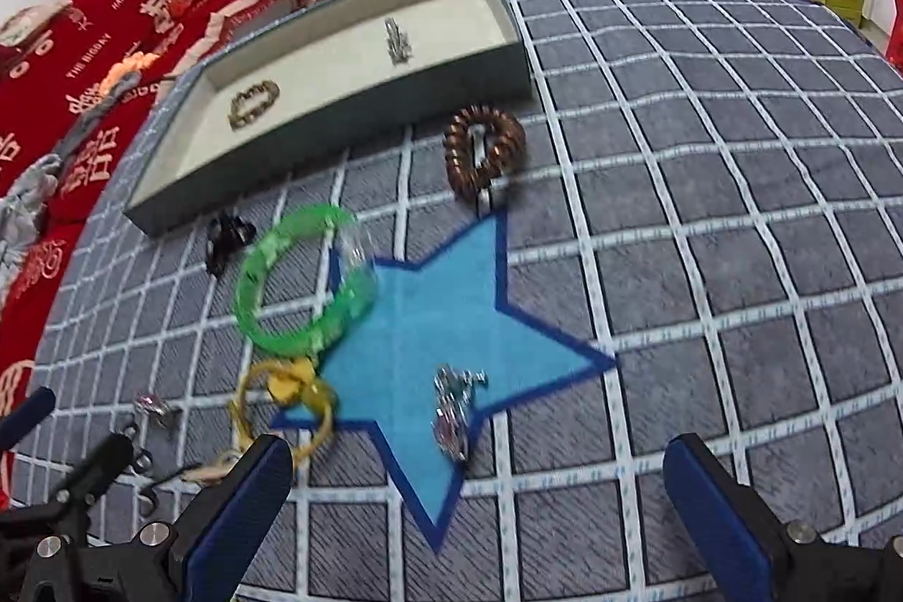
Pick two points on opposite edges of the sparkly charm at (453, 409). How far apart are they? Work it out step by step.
True size ≈ 2.9 cm
Endpoints: (443, 451), (463, 371)
Size in the image = √((463 − 443)² + (451 − 371)²) = 82 px
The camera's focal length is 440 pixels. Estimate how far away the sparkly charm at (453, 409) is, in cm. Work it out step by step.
Depth = focal length × true size / size in the image = 440 × 2.9 / 82 = 15.6 cm
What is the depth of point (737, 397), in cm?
13.1
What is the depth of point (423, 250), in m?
0.191
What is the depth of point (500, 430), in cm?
14.8
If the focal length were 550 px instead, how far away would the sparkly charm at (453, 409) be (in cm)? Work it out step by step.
Depth = focal length × true size / size in the image = 550 × 2.9 / 82 = 19.5 cm
